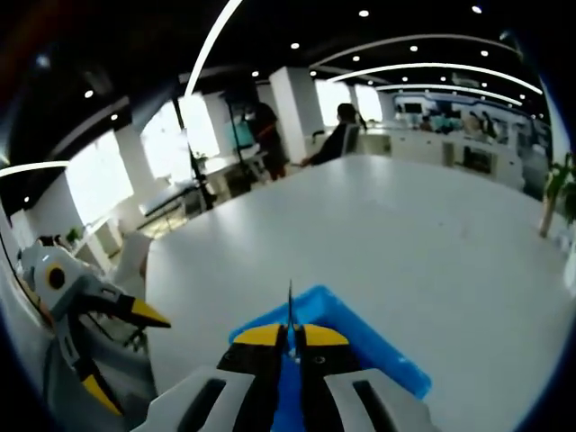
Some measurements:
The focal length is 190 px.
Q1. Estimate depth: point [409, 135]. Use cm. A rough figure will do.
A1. It's about 204 cm away.

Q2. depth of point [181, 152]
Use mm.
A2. It's about 719 mm away.

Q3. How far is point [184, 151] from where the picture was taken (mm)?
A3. Approximately 689 mm.

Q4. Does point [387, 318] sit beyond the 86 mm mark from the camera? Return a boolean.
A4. true

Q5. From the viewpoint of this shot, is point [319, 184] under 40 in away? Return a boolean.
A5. true

